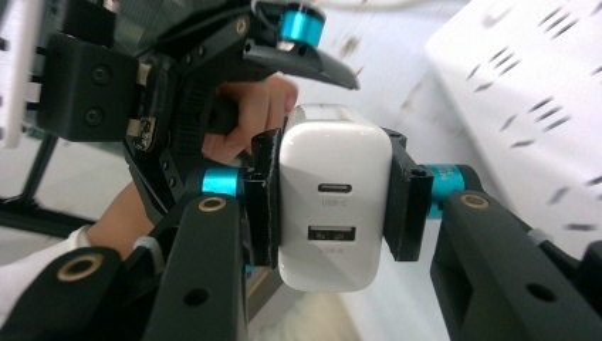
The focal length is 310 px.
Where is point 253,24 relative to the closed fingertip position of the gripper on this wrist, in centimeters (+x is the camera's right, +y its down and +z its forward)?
(-2.8, -6.4, 1.0)

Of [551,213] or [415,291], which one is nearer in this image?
[551,213]

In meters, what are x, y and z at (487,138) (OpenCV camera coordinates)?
(0.093, -0.016, 0.152)

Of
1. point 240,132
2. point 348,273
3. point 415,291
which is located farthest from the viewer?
point 240,132

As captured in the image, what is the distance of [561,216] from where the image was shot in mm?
117

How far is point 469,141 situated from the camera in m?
0.192

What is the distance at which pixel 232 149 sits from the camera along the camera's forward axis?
0.213 m

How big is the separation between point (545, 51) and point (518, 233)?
0.129 m

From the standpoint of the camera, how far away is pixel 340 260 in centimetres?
10.1

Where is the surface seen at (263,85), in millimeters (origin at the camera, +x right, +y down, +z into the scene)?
(-25, -56, 205)

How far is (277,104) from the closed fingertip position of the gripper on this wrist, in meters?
0.120

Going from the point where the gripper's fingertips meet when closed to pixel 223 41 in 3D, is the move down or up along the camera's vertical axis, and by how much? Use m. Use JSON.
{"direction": "up", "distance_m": 0.060}

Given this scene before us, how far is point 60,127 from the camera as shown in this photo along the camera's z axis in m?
0.134

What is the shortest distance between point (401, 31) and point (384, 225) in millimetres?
251

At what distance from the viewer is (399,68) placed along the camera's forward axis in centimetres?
27.3

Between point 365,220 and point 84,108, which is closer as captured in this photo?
point 365,220

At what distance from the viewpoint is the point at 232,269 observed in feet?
0.180

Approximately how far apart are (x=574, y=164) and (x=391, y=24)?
0.778 ft

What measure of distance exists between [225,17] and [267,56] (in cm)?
3.0

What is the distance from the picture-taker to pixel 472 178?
8.7 centimetres

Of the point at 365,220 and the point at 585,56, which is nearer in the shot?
the point at 365,220

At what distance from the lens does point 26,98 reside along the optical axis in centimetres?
12.7

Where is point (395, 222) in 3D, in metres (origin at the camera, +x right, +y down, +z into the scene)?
(0.028, 0.016, 0.093)

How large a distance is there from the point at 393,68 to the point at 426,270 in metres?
0.180

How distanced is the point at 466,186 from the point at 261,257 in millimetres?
62

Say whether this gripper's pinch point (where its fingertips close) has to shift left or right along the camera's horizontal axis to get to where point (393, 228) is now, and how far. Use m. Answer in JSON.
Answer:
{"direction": "right", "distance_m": 0.019}

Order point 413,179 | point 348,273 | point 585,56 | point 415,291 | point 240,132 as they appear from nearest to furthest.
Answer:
1. point 413,179
2. point 348,273
3. point 585,56
4. point 415,291
5. point 240,132
